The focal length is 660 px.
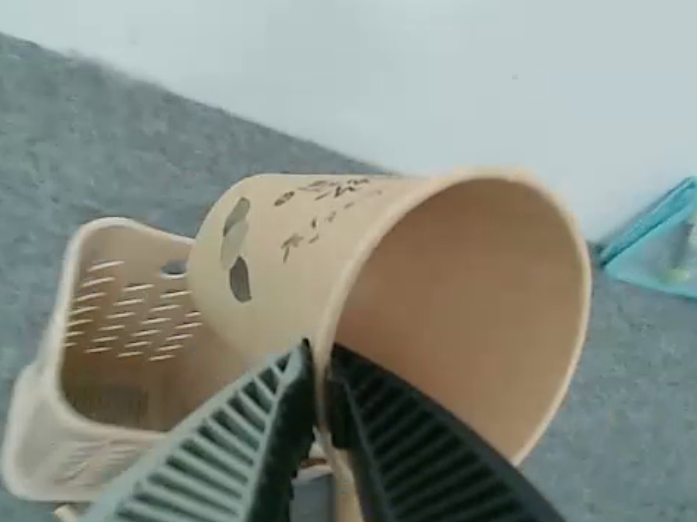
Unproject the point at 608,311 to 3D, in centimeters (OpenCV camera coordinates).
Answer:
(23.5, 4.6, 58.9)

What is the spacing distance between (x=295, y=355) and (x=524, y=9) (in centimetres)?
40.2

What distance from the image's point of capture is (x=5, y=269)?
36.3 centimetres

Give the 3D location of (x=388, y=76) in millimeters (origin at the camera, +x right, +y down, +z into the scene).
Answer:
(30, -137, 497)

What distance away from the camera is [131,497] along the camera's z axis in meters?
0.092

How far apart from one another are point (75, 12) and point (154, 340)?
23.7cm

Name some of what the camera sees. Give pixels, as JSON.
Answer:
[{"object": "basket", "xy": [90, 357]}]

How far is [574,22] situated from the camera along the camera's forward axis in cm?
46.7

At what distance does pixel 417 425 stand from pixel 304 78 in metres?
0.421

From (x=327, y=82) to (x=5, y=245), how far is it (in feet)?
0.809

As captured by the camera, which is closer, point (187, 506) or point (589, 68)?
point (187, 506)

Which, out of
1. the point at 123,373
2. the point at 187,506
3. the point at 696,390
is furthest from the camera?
the point at 696,390

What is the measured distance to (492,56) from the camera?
0.486m

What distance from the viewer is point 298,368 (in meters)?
0.124

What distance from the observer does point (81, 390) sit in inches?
13.84

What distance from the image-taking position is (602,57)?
0.490 metres

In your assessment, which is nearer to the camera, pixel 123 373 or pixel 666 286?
pixel 123 373

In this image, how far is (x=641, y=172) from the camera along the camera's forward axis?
0.592 metres
